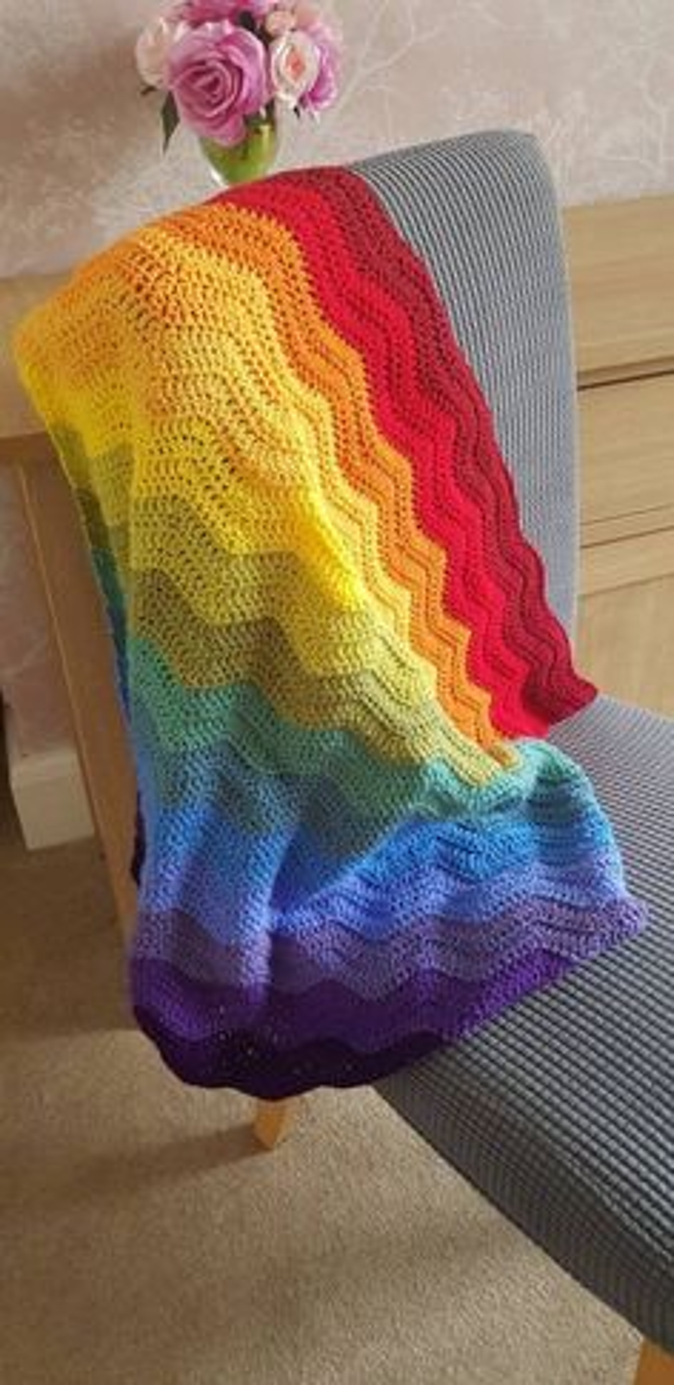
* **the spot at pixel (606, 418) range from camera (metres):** 1.92
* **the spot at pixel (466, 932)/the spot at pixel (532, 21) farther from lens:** spot at pixel (532, 21)
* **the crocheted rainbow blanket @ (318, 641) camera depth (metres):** 1.40
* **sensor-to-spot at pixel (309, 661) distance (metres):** 1.40
